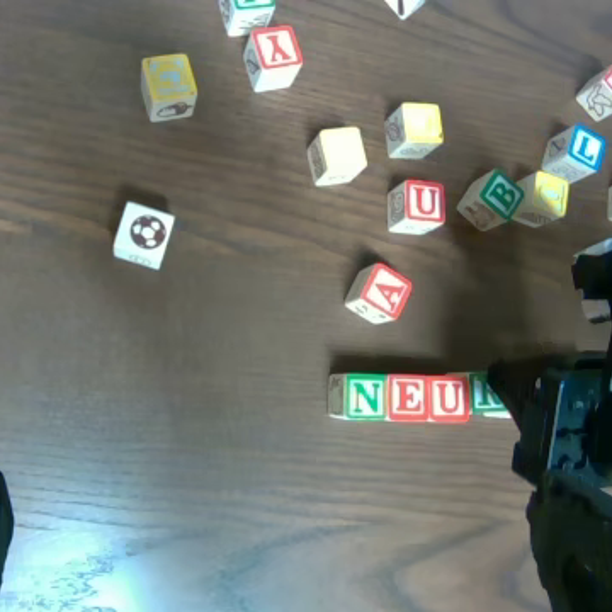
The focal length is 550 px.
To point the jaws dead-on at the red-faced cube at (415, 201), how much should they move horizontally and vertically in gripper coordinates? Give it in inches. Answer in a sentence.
In the tool frame, pointing the fingers straight at the red-faced cube at (415, 201) calls for a shift of 4.1in right and 1.2in down.
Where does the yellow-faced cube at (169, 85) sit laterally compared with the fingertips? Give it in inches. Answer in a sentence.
The lateral shift required before the jaws line up with the yellow-faced cube at (169, 85) is 2.5in left.
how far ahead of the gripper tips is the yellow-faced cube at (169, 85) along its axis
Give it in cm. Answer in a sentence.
Only counting the approach direction, the yellow-faced cube at (169, 85) is forward of the fingertip plane by 31.1cm.
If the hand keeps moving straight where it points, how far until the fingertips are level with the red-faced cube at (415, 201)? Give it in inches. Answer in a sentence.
The axial distance from the jaws to the red-faced cube at (415, 201) is 12.2in.
